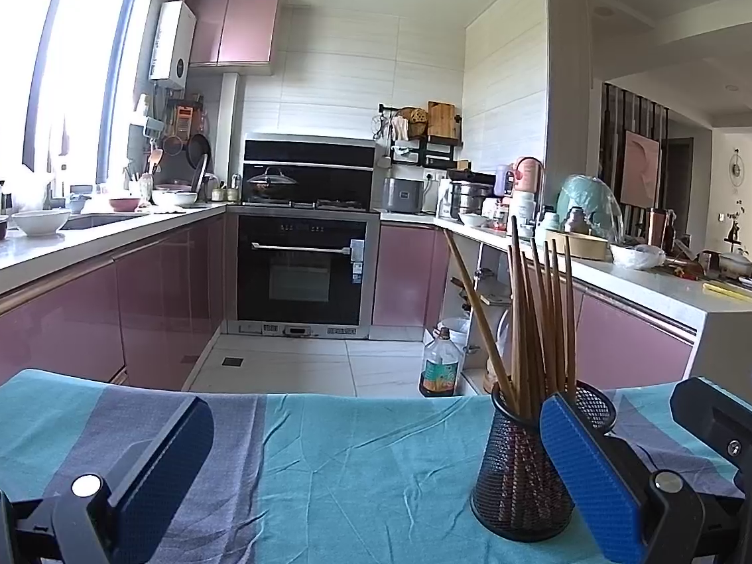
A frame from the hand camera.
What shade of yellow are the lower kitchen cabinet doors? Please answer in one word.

Pink

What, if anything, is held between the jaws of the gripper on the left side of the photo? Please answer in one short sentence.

Nothing is visibly held by the gripper on the left.

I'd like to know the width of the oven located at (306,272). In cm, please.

83

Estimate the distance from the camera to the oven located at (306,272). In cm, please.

236

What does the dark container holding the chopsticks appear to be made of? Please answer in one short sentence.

It appears to be made of black metal mesh.

